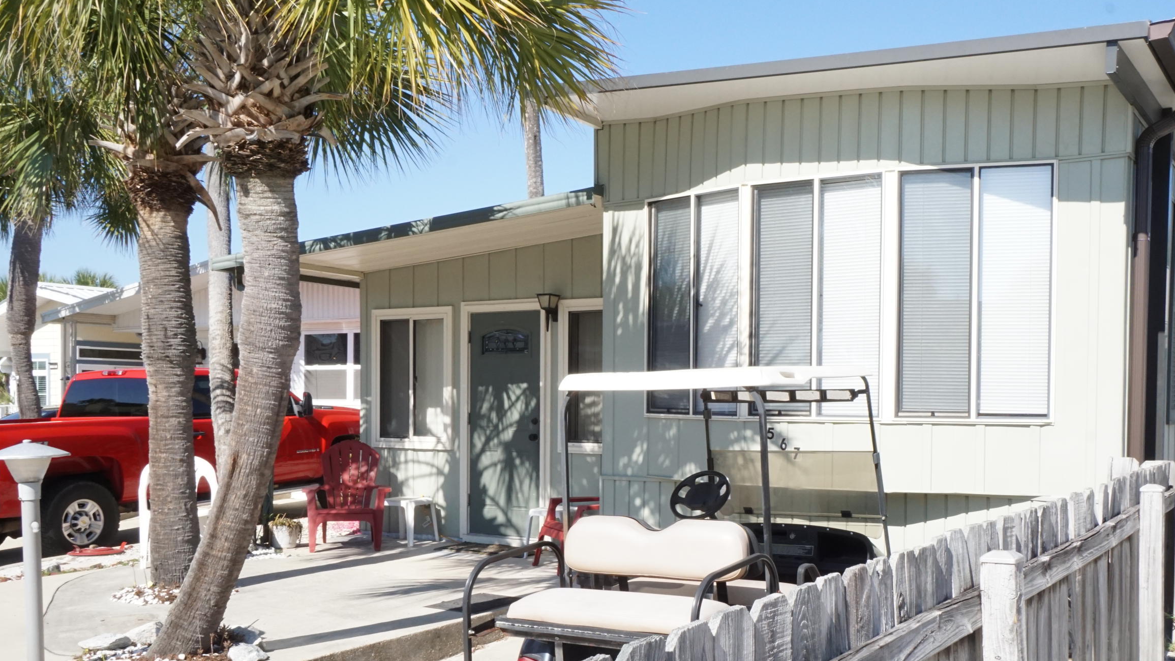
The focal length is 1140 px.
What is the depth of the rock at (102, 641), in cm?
578.5
